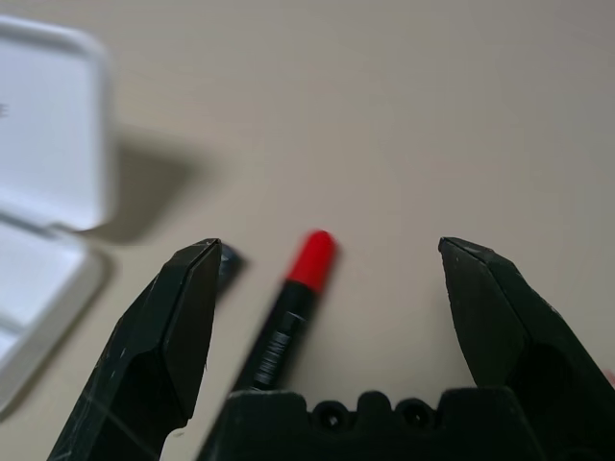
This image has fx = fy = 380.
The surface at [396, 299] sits 173 mm from the camera.
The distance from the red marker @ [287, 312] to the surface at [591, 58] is 286 mm.
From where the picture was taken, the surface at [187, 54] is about 295 mm away.
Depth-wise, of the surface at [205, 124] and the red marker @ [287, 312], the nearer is the red marker @ [287, 312].
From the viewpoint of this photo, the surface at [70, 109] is 167 mm away.
